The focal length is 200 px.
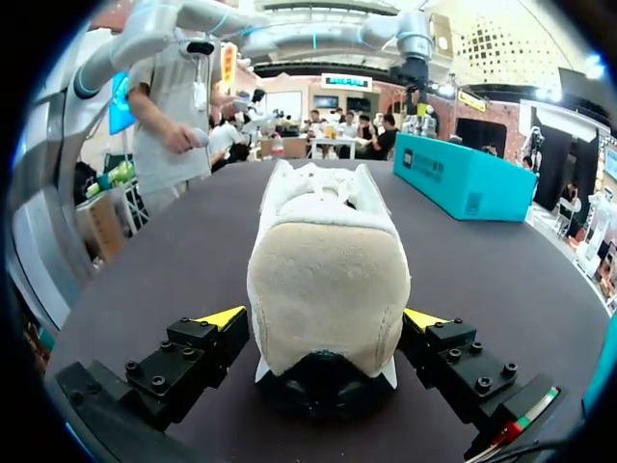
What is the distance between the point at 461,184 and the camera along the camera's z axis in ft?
1.013

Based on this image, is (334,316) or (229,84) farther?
(229,84)

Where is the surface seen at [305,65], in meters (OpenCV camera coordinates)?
(-0.552, -5.562, 4.809)

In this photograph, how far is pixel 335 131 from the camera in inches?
92.17

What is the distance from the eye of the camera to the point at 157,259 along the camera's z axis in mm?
222

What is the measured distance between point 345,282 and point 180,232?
0.330m

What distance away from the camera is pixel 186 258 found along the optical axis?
0.227 m

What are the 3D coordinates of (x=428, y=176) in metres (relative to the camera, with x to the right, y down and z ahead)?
(0.254, -0.146, 0.423)

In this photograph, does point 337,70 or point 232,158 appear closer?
point 232,158

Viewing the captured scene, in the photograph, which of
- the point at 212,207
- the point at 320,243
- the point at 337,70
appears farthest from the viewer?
the point at 337,70

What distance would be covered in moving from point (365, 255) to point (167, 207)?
0.515 metres

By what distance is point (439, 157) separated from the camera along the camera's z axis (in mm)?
368

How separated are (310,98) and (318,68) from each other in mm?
1239

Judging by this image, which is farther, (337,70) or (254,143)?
(337,70)

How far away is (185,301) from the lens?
168mm

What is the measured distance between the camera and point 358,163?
0.754m

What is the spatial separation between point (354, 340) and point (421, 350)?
3.3 cm

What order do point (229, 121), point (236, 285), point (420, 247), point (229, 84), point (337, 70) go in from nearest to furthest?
point (236, 285)
point (420, 247)
point (229, 121)
point (229, 84)
point (337, 70)

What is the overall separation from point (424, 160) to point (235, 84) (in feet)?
17.719

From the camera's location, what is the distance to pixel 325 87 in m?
5.132

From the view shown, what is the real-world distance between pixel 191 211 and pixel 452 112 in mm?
6366

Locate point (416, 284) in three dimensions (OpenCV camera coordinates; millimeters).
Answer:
(102, 50, 198)

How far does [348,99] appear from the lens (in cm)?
525.2
